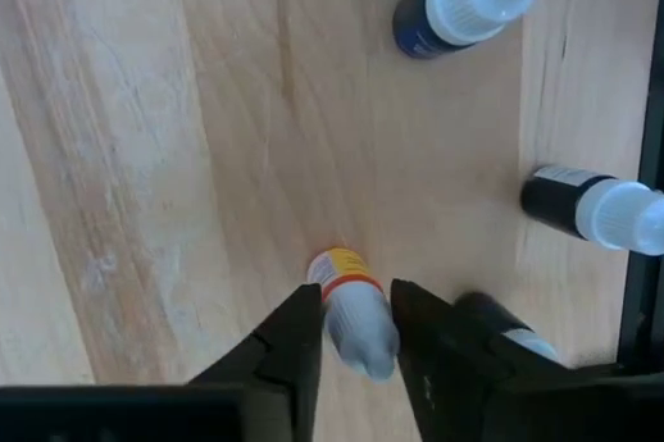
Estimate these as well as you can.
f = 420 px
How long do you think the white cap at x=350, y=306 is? 0.9 in
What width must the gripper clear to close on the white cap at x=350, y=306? 0.5 in
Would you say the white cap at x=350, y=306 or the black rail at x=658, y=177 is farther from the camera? the black rail
